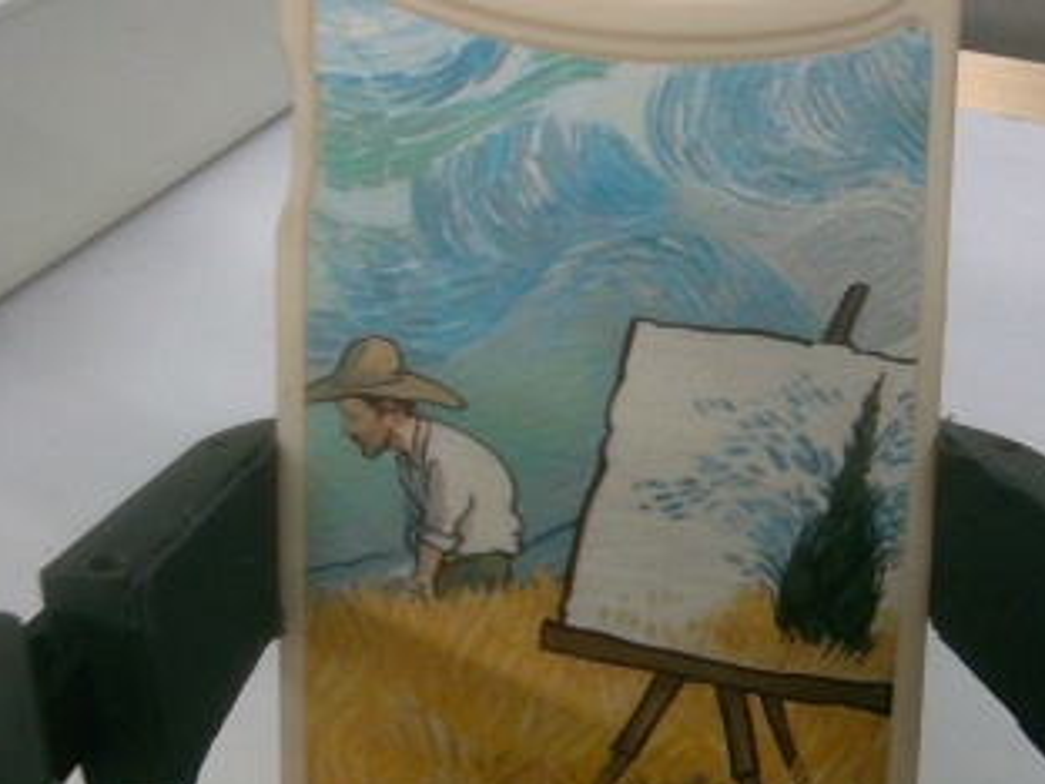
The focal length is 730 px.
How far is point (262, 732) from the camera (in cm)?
18.4
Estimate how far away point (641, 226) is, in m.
0.073
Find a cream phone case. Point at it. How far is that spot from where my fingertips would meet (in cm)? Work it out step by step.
Where the fingertips would meet: at (592, 444), depth ≈ 11.2 cm
Cream phone case: at (611, 242), depth ≈ 7.3 cm
Ahead = object depth − fingertip depth = 7.3 − 11.2 = -3.9 cm
Right of the fingertips ≈ -0.1 cm
Down from the fingertips ≈ -2.2 cm
Distance = √(ahead² + right² + down²) = √((-3.9)² + (-0.1)² + (-2.2)²) = 4.5 cm
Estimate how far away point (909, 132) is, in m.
0.074
